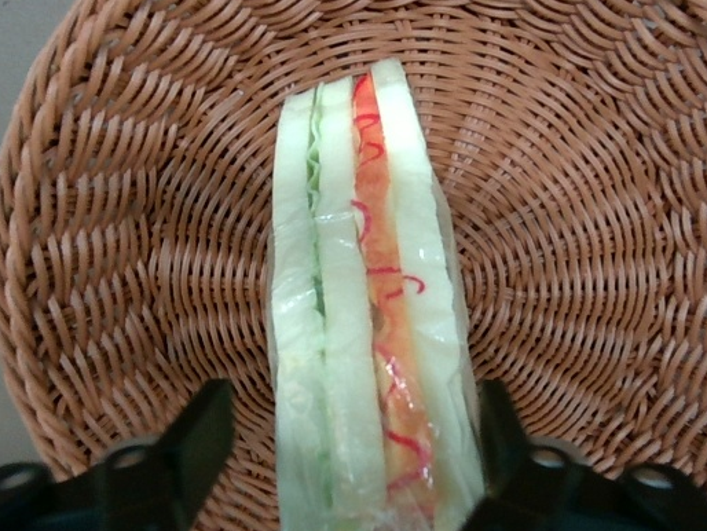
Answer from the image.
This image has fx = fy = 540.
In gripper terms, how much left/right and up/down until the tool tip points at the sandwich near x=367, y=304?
right by 0.4 centimetres; up by 3.7 centimetres
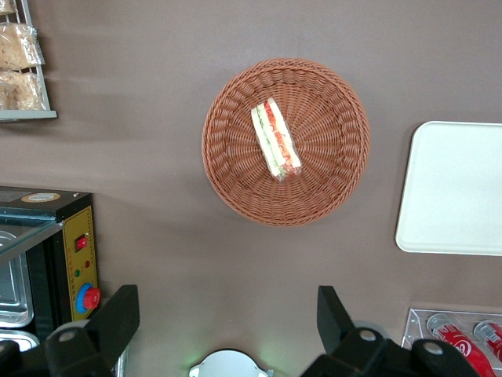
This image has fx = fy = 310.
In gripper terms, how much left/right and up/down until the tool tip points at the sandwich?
right by 5.1 centimetres; up by 8.2 centimetres
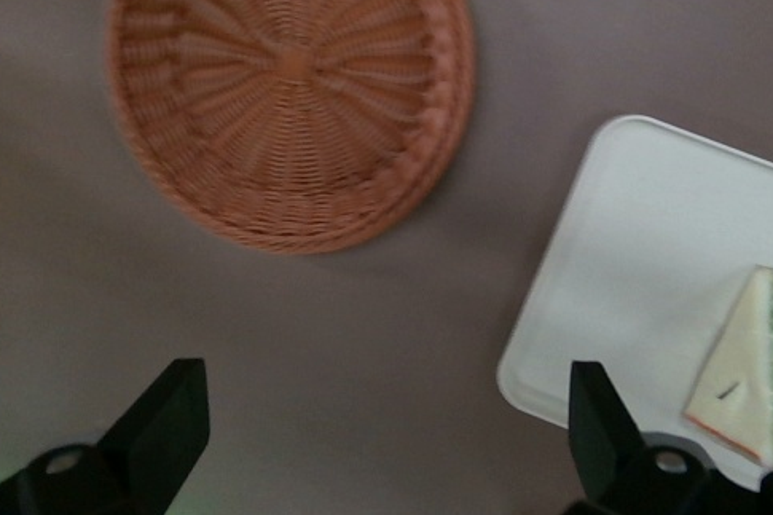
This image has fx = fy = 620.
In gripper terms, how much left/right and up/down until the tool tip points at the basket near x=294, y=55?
left by 10.3 centimetres; up by 8.7 centimetres
